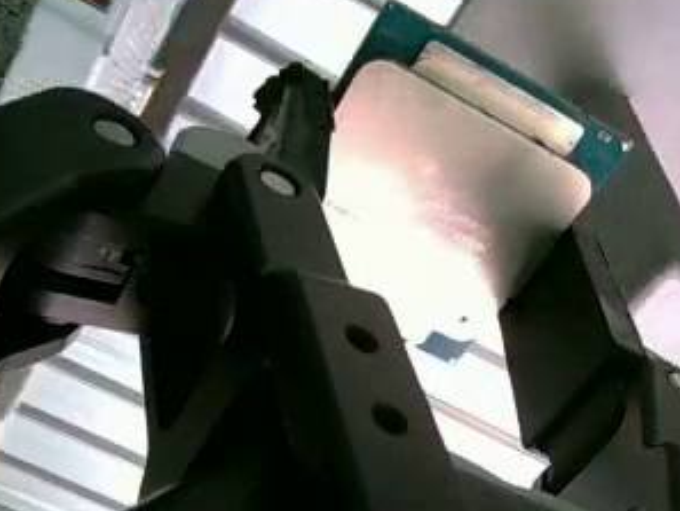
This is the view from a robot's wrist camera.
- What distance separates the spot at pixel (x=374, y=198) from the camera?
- 0.145 meters
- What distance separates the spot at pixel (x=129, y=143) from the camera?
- 0.110 meters
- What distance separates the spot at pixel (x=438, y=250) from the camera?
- 0.151 meters
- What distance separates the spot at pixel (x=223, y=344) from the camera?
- 0.100 meters
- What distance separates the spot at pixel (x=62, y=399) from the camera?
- 0.469 meters
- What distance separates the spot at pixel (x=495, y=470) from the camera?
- 0.481 meters
